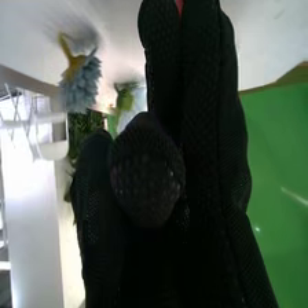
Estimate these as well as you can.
The range from the camera to point (257, 138) is 3.4 feet.
Point (14, 128) is at a depth of 7.4 feet.
The distance between the lens and point (253, 161) is 3.5 feet.
Between point (274, 179) and point (26, 105), the nearer to the camera turns out to be point (274, 179).
Point (70, 293) has a depth from the camera of 8.0 feet.
The depth at point (47, 193) is 7.6 feet.
Going straight from point (14, 128) to point (47, 193) covers 2.3 feet.
